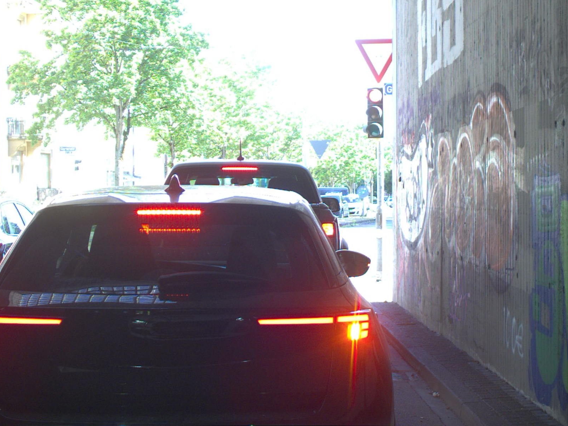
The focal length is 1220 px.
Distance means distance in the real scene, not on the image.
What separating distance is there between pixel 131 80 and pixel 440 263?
1709 inches

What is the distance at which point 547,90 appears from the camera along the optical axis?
7.94 metres

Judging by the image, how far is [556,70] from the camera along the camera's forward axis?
770 cm

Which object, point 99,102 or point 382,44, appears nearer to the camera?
point 382,44

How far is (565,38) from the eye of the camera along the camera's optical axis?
7.47 metres

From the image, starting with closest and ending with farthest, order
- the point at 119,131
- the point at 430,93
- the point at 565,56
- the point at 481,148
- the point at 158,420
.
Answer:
the point at 158,420 < the point at 565,56 < the point at 481,148 < the point at 430,93 < the point at 119,131

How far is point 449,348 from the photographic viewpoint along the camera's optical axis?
1106cm

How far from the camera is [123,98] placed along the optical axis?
5812cm

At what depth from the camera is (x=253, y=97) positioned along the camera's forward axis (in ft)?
262

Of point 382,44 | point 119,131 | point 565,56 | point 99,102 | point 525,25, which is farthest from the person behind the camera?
point 119,131

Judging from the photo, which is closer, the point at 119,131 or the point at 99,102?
the point at 99,102

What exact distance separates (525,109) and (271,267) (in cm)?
450

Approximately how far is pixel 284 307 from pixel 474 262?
6.42 metres

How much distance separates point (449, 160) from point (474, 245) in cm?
156

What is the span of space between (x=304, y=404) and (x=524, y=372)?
4.51m

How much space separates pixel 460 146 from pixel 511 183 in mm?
2171

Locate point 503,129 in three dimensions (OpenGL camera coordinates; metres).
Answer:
(1.69, 0.64, -9.39)

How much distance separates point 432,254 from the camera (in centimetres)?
1326

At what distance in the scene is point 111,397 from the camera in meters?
4.27

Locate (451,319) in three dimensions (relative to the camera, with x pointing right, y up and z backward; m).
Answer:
(1.65, -1.04, -11.98)

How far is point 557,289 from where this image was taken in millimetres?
7735

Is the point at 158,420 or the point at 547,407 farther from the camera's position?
the point at 547,407

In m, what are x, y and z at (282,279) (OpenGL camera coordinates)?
(0.00, -0.25, -4.64)
